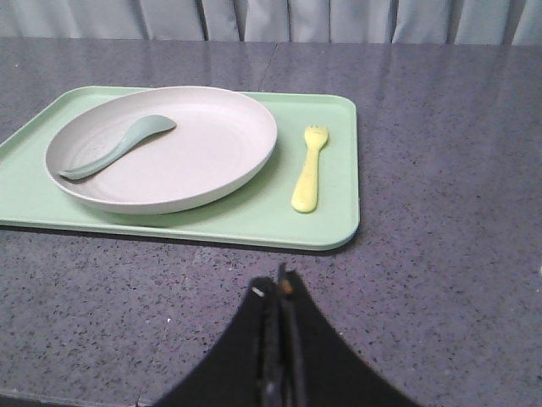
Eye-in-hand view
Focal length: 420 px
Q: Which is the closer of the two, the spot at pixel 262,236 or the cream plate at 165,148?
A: The spot at pixel 262,236.
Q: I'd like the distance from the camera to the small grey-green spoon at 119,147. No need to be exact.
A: Approx. 17 inches.
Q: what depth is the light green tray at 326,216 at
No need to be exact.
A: Approx. 14 inches.
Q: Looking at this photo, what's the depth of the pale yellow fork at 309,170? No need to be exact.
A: Approx. 16 inches.
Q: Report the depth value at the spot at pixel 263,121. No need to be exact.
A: Approx. 18 inches.
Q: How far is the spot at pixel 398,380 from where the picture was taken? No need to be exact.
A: Approx. 10 inches.
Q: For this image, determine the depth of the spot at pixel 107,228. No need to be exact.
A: Approx. 13 inches.
